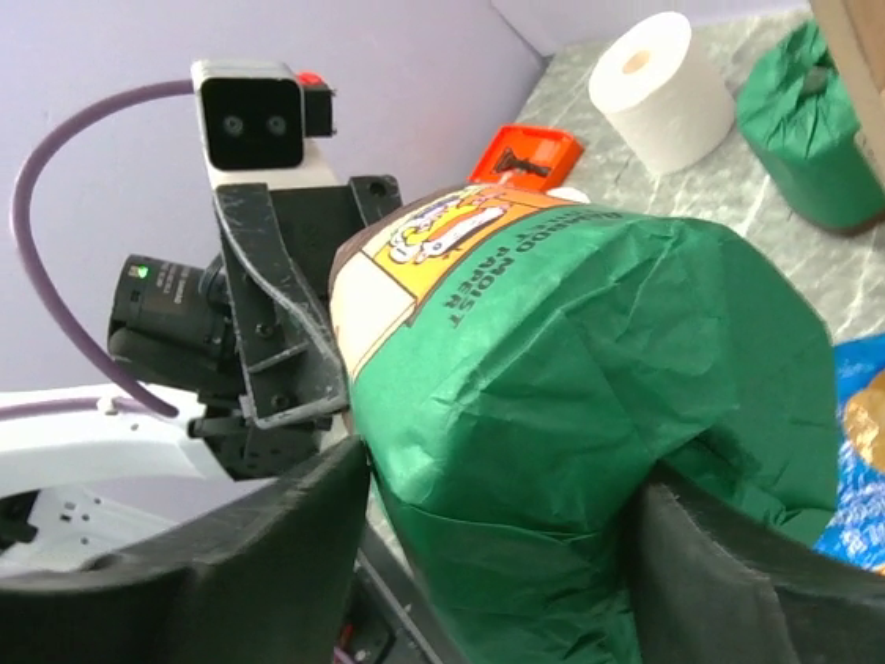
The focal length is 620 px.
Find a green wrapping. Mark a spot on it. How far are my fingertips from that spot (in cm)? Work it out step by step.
Where the fingertips would meet: at (487, 451), depth ≈ 14.9 cm
Green wrapping: at (797, 118), depth ≈ 41.1 cm
Forward = object depth - fingertip depth = 41.1 - 14.9 = 26.2 cm
Right of the fingertips ≈ 19.8 cm
Down from the fingertips ≈ -19.0 cm
Total distance = √(forward² + right² + down²) = √(26.2² + 19.8² + (-19.0)²) = 37.9 cm
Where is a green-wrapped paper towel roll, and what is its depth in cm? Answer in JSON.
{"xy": [540, 346], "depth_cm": 10.3}
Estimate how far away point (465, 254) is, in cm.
13.0
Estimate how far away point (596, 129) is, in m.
0.766
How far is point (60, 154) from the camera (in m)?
0.653
